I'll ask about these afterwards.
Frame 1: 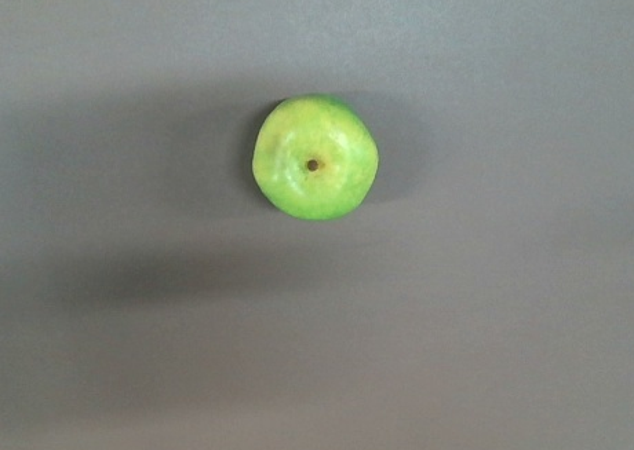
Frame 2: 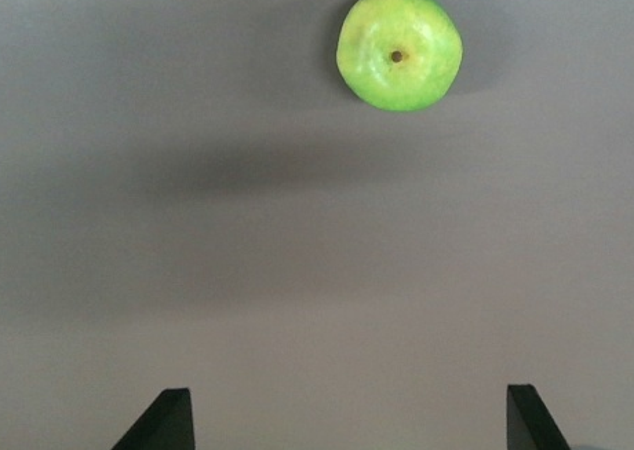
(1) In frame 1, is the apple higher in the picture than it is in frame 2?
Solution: no
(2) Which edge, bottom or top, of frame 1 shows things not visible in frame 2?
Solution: top
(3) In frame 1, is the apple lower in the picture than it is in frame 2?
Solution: yes
